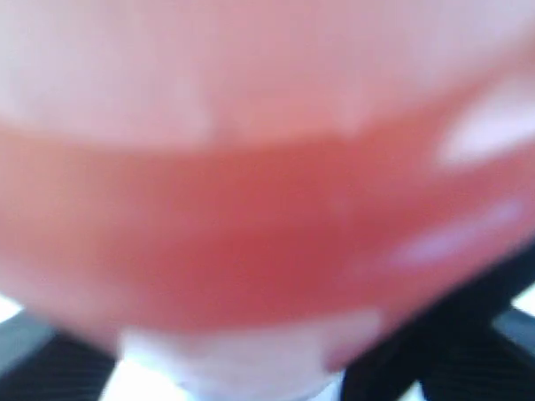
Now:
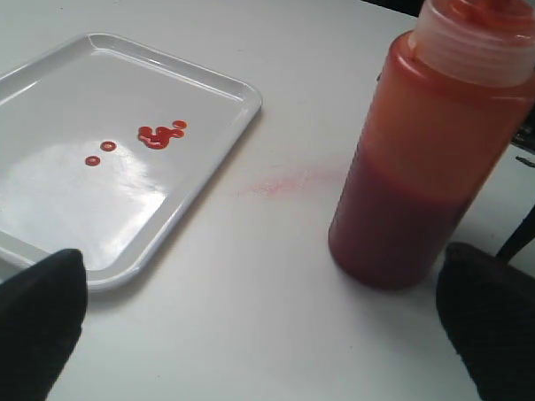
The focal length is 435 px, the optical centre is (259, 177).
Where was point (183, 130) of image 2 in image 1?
out of view
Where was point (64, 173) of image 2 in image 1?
out of view
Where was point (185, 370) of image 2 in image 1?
out of view
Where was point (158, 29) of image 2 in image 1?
out of view
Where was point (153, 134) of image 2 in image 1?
out of view
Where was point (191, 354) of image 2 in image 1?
out of view
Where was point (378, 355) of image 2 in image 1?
out of view
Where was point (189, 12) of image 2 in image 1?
out of view
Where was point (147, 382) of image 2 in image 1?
out of view
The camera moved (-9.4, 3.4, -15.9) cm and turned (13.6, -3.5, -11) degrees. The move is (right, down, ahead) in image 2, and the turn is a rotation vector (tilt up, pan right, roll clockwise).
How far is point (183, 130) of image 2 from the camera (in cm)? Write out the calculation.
In image 1: out of view, so can't triangulate
Depth by eye: about 36.9 cm
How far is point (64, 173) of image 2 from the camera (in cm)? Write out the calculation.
In image 1: out of view, so can't triangulate
Depth by eye: about 30.7 cm
